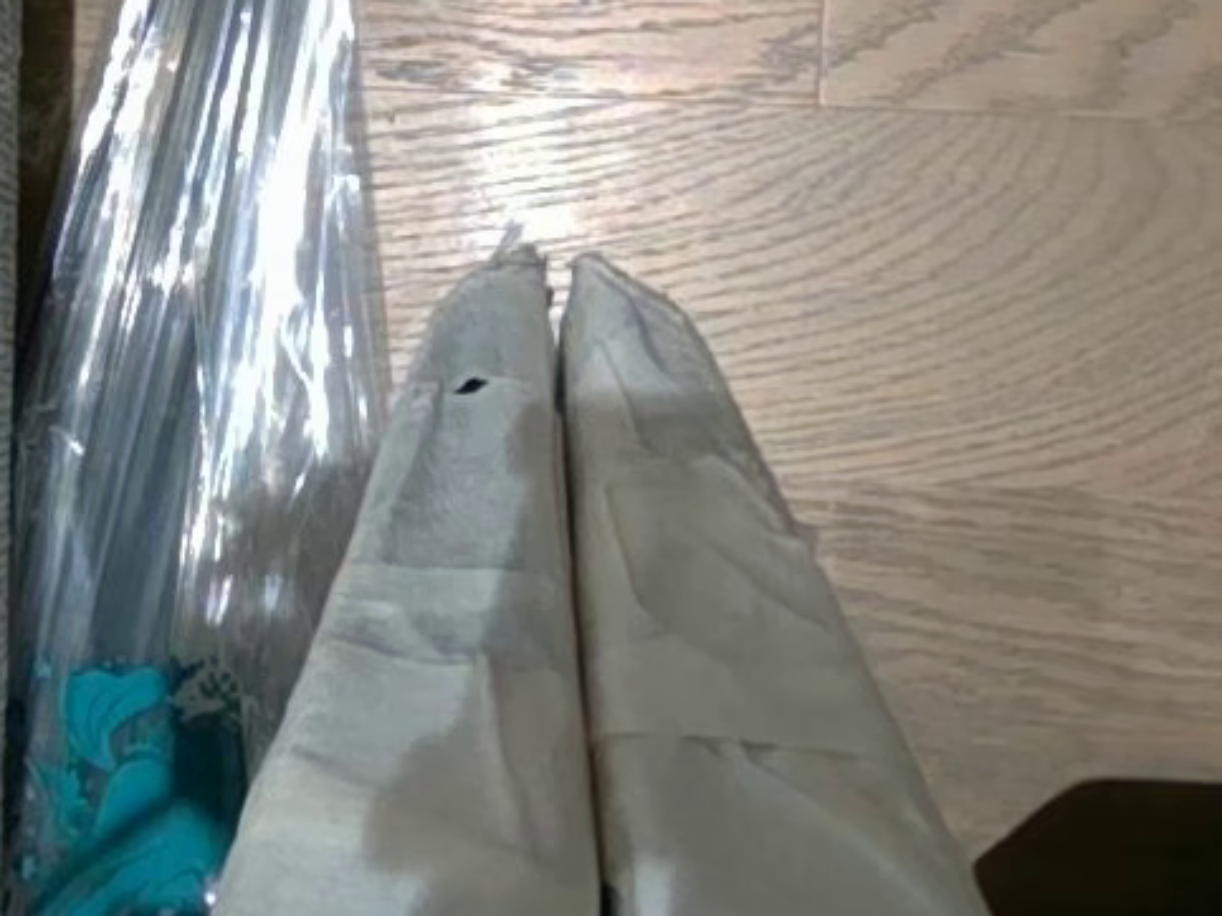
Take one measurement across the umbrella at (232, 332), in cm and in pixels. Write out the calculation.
True size ≈ 11.1 cm
Endpoints: (48, 293), (374, 363)
Size in the image = √((374 − 48)² + (363 − 293)²) = 333 px
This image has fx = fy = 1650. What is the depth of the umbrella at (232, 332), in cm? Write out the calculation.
Distance = focal length × true size / size in the image = 1650 × 11.1 / 333 = 55.0 cm
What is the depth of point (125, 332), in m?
0.531
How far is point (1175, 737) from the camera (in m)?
0.584
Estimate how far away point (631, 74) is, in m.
0.585
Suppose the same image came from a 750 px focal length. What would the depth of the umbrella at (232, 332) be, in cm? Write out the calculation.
Distance = focal length × true size / size in the image = 750 × 11.1 / 333 = 25.0 cm
